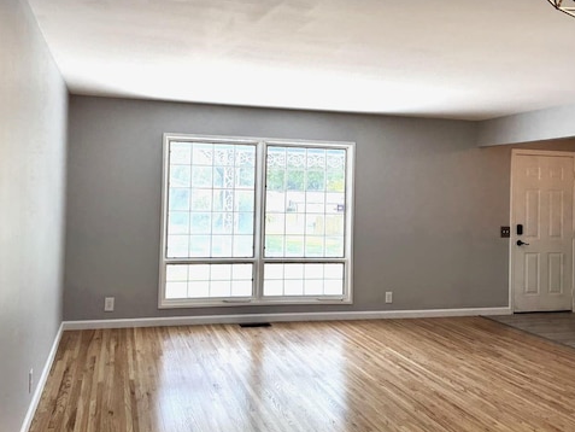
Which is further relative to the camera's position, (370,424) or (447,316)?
(447,316)

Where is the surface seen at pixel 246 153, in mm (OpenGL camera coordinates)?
(-462, 698, -5689)

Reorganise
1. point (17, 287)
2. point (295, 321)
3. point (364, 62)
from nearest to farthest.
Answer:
1. point (17, 287)
2. point (364, 62)
3. point (295, 321)

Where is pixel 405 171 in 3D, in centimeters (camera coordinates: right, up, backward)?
(141, 53, -625)

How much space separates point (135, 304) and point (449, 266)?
3.74m

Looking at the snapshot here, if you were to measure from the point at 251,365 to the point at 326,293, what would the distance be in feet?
6.48

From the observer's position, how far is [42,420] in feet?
9.96

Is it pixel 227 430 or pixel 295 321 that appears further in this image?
pixel 295 321

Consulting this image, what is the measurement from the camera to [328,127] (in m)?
5.93

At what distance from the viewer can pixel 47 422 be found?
3.01 m

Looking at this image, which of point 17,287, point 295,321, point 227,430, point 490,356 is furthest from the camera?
point 295,321

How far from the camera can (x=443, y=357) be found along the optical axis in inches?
186

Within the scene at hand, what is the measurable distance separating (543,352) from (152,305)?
12.5 feet

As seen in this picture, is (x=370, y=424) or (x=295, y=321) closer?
(x=370, y=424)

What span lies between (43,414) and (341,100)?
3.76 m

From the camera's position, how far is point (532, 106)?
5374 mm

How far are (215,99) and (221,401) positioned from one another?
2984 mm

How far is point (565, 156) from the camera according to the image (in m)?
6.87

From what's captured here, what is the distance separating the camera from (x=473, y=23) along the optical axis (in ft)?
9.17

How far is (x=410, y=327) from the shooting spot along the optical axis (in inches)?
230

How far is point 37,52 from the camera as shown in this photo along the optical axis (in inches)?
114

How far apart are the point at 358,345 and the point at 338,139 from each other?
233 centimetres

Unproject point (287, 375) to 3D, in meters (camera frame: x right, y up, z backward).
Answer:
(-0.01, -1.24, -4.07)
